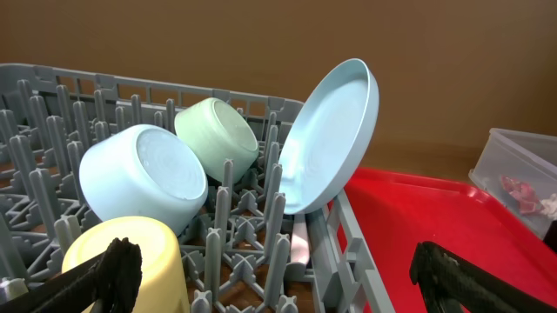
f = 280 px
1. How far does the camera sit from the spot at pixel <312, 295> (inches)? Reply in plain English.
It's roughly 10.8 inches from the lens.
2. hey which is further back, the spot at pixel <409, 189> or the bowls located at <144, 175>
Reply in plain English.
The spot at pixel <409, 189> is deeper.
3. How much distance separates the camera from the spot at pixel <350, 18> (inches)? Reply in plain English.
It's 21.1 inches away.
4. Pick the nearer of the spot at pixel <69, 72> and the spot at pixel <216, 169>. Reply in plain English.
The spot at pixel <216, 169>, I think.
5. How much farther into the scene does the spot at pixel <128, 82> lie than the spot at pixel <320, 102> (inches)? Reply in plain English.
Around 3.0 inches deeper.
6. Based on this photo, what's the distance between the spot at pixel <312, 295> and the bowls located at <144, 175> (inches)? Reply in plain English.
approx 7.5 inches
